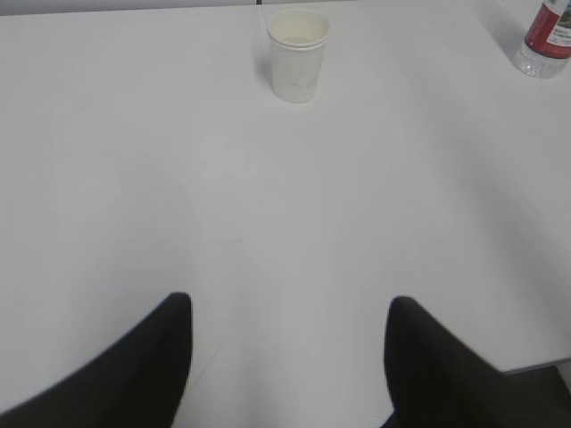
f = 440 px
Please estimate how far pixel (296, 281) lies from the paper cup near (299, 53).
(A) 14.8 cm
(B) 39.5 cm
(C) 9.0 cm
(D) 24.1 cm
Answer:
D
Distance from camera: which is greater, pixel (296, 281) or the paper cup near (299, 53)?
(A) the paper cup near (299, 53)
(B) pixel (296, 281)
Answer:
A
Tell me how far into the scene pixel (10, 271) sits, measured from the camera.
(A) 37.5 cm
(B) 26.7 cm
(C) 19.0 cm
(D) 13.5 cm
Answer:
A
